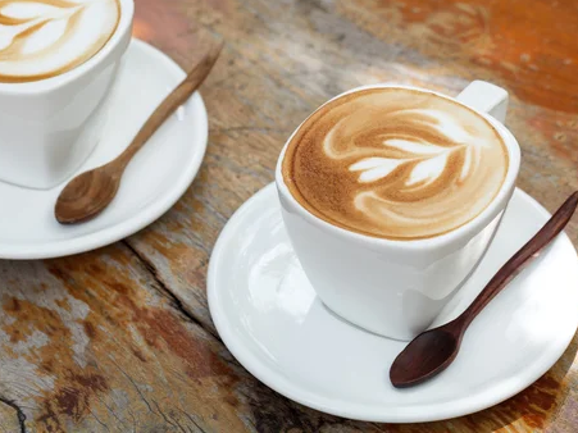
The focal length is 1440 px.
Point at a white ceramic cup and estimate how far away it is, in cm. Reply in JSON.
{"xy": [399, 265], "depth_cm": 53.3}
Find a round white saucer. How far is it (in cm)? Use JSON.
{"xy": [362, 356], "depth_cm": 57.1}
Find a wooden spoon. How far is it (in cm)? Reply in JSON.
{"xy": [451, 332], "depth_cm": 56.6}
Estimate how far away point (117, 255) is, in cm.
63.4
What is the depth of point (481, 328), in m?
0.575
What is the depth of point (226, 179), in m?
0.672
